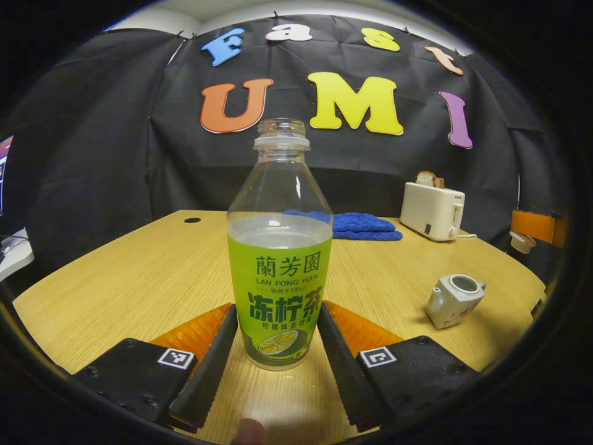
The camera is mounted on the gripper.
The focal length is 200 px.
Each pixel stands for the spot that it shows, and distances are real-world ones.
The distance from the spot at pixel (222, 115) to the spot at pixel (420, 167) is seventy-five centimetres.
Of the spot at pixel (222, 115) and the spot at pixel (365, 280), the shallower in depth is the spot at pixel (365, 280).
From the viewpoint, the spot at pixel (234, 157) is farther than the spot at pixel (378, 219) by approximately eleven centimetres.
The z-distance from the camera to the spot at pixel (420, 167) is fifty-eight centimetres.
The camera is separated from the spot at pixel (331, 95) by fifty-five centimetres.
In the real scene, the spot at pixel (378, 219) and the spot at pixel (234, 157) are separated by fifty-two centimetres, point to point.
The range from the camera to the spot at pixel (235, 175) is sixty-four centimetres.
